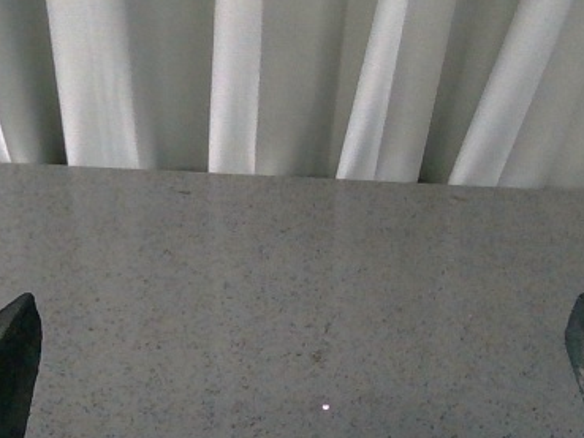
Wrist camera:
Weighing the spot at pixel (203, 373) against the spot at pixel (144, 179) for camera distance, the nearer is the spot at pixel (203, 373).
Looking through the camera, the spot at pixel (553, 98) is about 63 centimeters away.
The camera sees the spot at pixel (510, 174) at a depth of 69 centimeters.
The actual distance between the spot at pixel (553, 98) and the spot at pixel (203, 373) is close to 43 centimeters.
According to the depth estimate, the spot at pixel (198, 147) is 68 centimeters from the camera.
